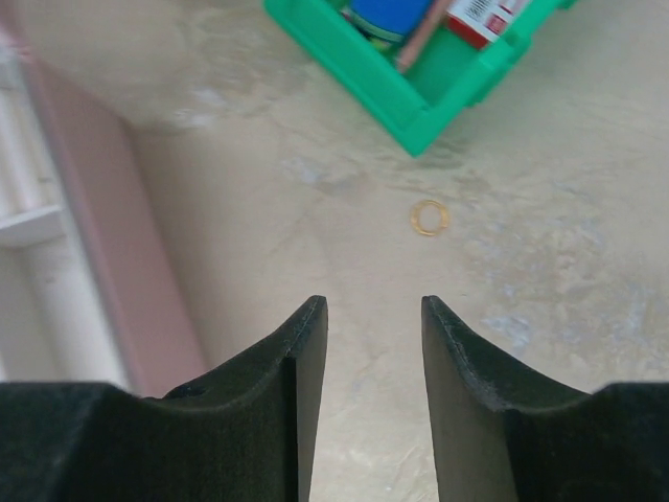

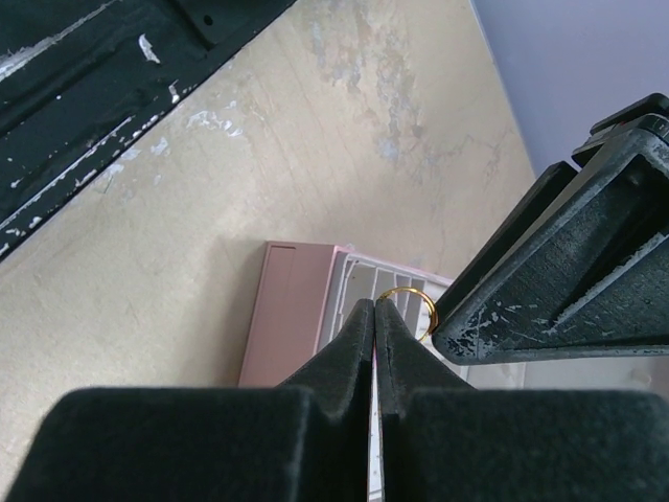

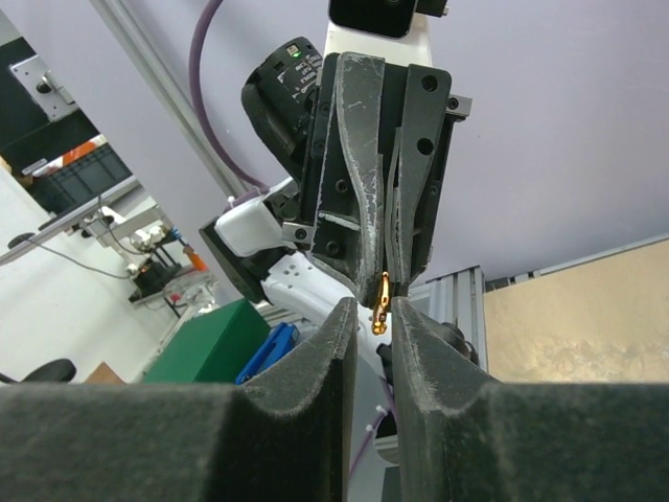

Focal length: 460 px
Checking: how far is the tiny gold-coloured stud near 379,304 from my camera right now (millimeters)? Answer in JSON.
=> {"estimate_mm": 156}
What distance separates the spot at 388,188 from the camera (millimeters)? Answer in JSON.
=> {"estimate_mm": 182}
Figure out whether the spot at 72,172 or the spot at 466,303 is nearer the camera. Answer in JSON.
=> {"estimate": "spot at 466,303"}
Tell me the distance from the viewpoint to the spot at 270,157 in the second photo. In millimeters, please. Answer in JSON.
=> {"estimate_mm": 351}
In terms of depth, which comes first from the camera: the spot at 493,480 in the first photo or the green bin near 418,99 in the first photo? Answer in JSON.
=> {"estimate": "spot at 493,480 in the first photo"}
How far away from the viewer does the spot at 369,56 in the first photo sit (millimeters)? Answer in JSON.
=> {"estimate_mm": 233}
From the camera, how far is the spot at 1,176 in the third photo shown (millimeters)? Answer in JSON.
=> {"estimate_mm": 2543}
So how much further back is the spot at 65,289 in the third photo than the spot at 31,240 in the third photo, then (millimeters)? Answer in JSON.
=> {"estimate_mm": 1477}
